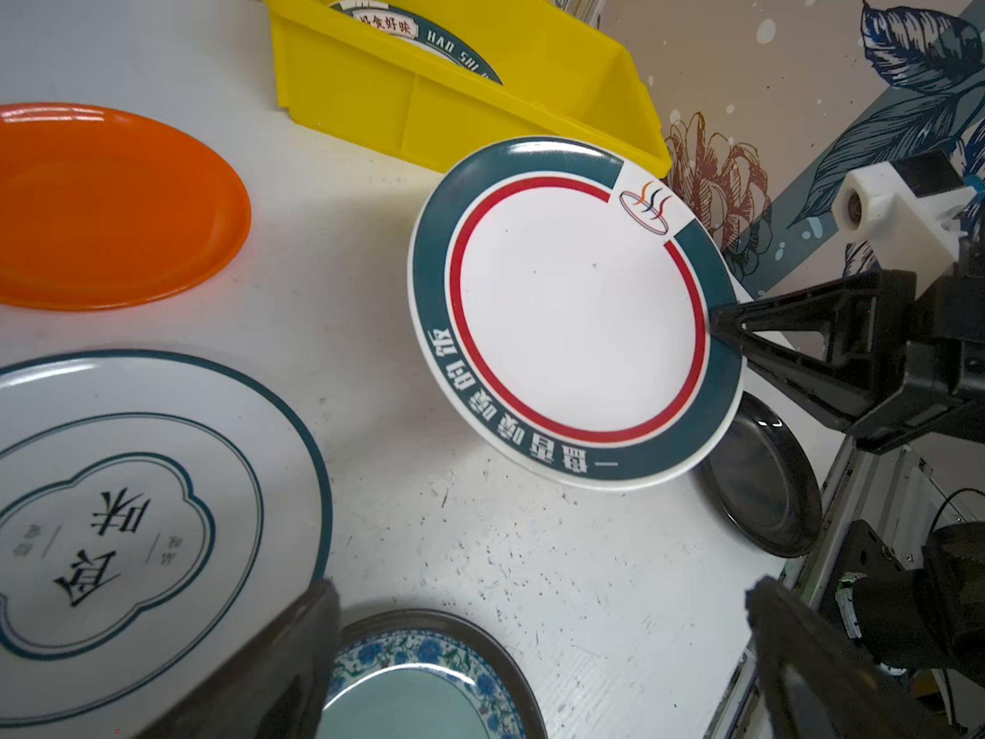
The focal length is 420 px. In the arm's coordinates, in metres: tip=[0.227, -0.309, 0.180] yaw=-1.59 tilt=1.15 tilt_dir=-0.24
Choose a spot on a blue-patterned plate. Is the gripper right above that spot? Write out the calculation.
Blue-patterned plate: at (424, 673)
Where the gripper would land: (405, 646)
Gap right in the image ~ 0.013 m
Gap up in the image ~ -0.011 m
Image right, in the arm's axes = (cos(yaw), sin(yaw)) = (cos(-1.59), sin(-1.59)) = (-0.019, -1.000)
Image up, in the arm's axes = (-sin(yaw), cos(yaw)) = (1.000, -0.019)
Move = gap right * image right + gap up * image up = 0.013 * (-0.019, -1.000) + (-0.011) * (1.000, -0.019) = (-0.011, -0.013) m
New position = tip + move = (0.227, -0.309) + (-0.011, -0.013) = (0.216, -0.322) m
Length of the move = sqrt((-0.011)**2 + (-0.013)**2) = 0.017 m
Lined up (within 0.02 m)? 0.017 < 0.02, so yes
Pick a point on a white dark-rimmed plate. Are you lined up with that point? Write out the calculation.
White dark-rimmed plate: at (567, 275)
Where the gripper would land: (405, 646)
Gap right in the image ~ 0.034 m
Gap up in the image ~ 0.152 m
Image right, in the arm's axes = (cos(yaw), sin(yaw)) = (cos(-1.59), sin(-1.59)) = (-0.019, -1.000)
Image up, in the arm's axes = (-sin(yaw), cos(yaw)) = (1.000, -0.019)
Move = gap right * image right + gap up * image up = 0.034 * (-0.019, -1.000) + 0.152 * (1.000, -0.019) = (0.151, -0.037) m
New position = tip + move = (0.227, -0.309) + (0.151, -0.037) = (0.378, -0.346) m
Length of the move = sqrt(0.151**2 + (-0.037)**2) = 0.155 m
Lined up (within 0.02 m)? 0.155 >= 0.02, so no
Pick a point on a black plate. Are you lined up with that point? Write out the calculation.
Black plate: at (756, 470)
Where the gripper would land: (405, 646)
Gap right in the image ~ 0.306 m
Gap up in the image ~ 0.142 m
Image right, in the arm's axes = (cos(yaw), sin(yaw)) = (cos(-1.59), sin(-1.59)) = (-0.019, -1.000)
Image up, in the arm's axes = (-sin(yaw), cos(yaw)) = (1.000, -0.019)
Move = gap right * image right + gap up * image up = 0.306 * (-0.019, -1.000) + 0.142 * (1.000, -0.019) = (0.136, -0.309) m
New position = tip + move = (0.227, -0.309) + (0.136, -0.309) = (0.363, -0.618) m
Length of the move = sqrt(0.136**2 + (-0.309)**2) = 0.338 m
Lined up (within 0.02 m)? 0.338 >= 0.02, so no
